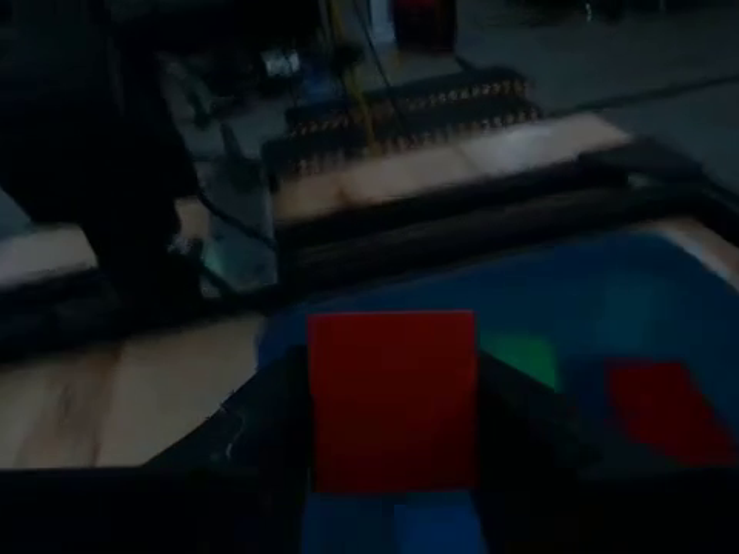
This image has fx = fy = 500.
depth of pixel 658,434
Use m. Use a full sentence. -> Pixel 658,434 lies at roughly 0.194 m from the camera.
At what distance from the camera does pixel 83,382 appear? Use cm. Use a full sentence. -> Seen from the camera, pixel 83,382 lies at a depth of 28.8 cm.
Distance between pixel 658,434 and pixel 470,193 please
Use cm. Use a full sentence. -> Between pixel 658,434 and pixel 470,193, the distance is 22.0 cm.
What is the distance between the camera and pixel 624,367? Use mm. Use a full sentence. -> The distance from the camera to pixel 624,367 is 226 mm.
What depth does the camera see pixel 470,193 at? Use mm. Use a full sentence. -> Along the camera's viewing axis, pixel 470,193 is 375 mm out.
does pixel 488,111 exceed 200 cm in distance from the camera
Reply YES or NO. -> YES
